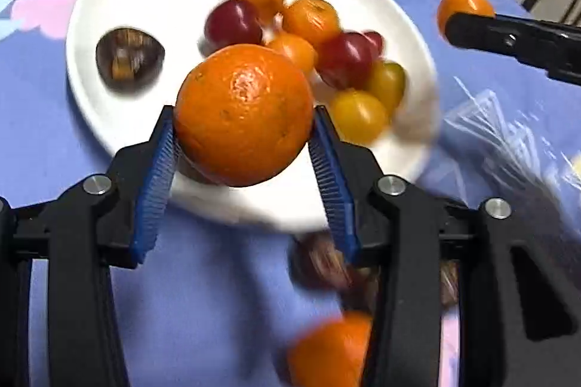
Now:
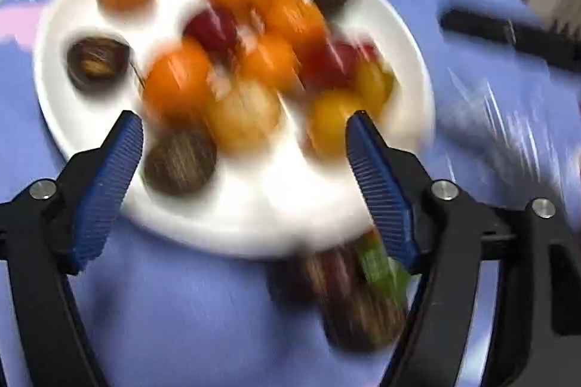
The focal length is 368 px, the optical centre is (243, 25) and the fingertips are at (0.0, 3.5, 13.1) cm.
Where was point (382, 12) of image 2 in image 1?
[395, 16]
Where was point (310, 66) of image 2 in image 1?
[329, 62]
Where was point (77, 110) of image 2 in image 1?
[106, 99]
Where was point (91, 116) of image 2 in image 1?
[120, 104]
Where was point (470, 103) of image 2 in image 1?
[474, 107]
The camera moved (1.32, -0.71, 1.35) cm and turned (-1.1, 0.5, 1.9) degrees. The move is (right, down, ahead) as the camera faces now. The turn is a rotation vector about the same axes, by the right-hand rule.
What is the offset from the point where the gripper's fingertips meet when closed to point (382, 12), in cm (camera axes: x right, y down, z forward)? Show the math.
In image 1: (395, 16)
Lens distortion: small
With the camera's turn undone = (395, 16) rotated by (1.1, -0.5, -1.9) degrees = (391, 4)
Parallax in x = 391 − 382 = 9 px, too small to triangulate
Depth ≈ 28.1 cm
Right of the camera ≈ 11.2 cm
Down from the camera ≈ -1.1 cm
From the fingertips = (right, down, depth) − fingertips = (11.2, -1.1, 28.1) − (0.0, 3.5, 13.1) = (11.2, -4.6, 15.0) cm
Between the fingers? no
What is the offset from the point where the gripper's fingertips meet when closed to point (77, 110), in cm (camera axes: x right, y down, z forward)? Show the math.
In image 1: (106, 99)
Lens distortion: too large to triangulate
Depth ≈ 18.2 cm
Right of the camera ≈ -9.0 cm
Down from the camera ≈ 4.6 cm
From the fingertips = (right, down, depth) − fingertips = (-9.0, 4.6, 18.2) − (0.0, 3.5, 13.1) = (-9.0, 1.1, 5.1) cm
Between the fingers? no
